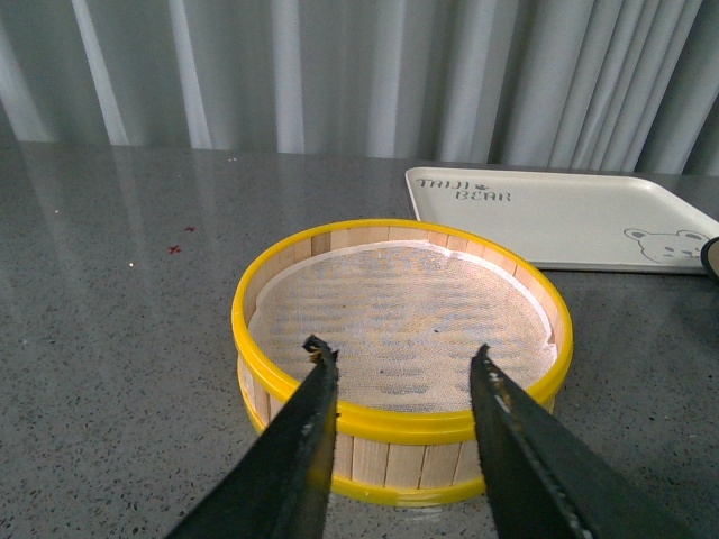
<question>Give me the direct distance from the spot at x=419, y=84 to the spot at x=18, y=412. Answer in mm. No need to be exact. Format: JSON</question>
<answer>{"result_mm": 643}</answer>
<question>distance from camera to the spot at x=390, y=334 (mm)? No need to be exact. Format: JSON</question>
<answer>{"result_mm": 321}</answer>
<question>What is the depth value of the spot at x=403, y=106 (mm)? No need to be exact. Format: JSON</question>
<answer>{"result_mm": 703}</answer>
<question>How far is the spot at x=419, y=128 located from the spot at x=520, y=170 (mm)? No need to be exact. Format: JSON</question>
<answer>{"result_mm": 180}</answer>
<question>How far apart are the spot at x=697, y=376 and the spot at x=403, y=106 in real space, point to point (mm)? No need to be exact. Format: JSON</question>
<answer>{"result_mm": 535}</answer>
